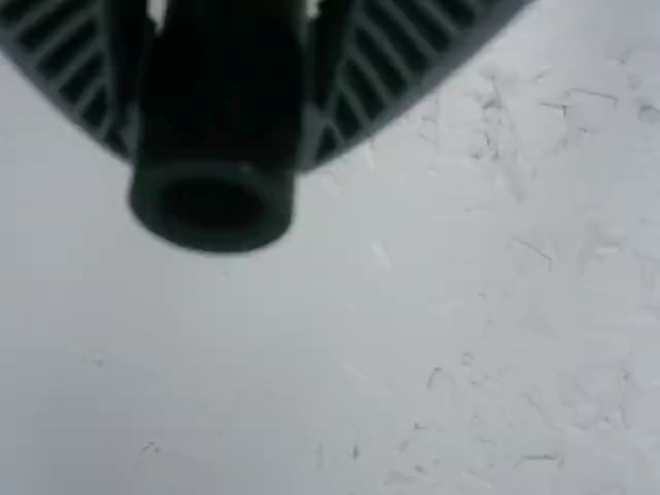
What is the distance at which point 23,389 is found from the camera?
9.48 inches

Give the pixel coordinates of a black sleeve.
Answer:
(211, 133)

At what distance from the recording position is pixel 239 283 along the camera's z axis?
0.812 ft
